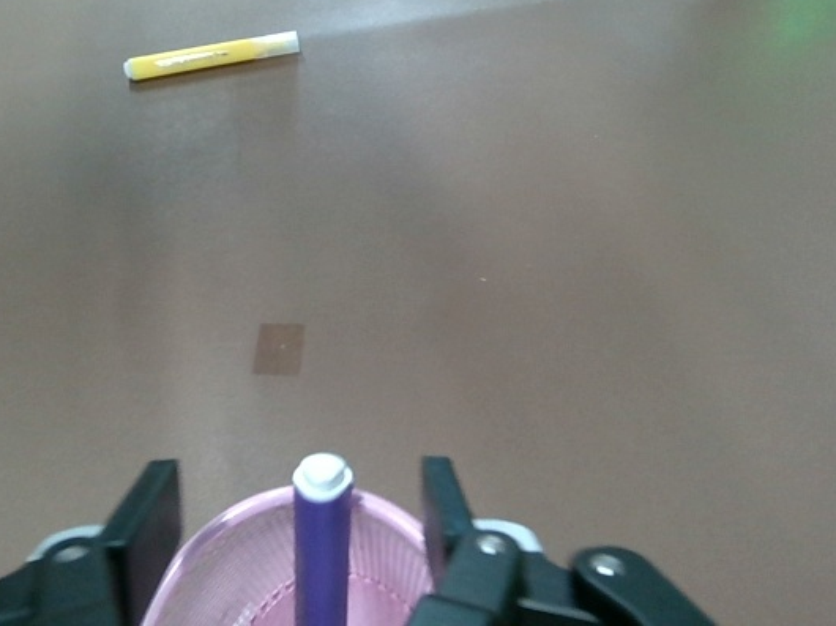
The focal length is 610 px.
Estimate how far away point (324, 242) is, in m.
0.355
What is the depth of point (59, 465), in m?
0.281
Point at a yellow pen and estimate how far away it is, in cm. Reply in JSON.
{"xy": [212, 57], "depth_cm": 46.8}
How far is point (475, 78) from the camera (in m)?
0.443
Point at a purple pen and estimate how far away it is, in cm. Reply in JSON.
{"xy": [322, 540], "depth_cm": 15.3}
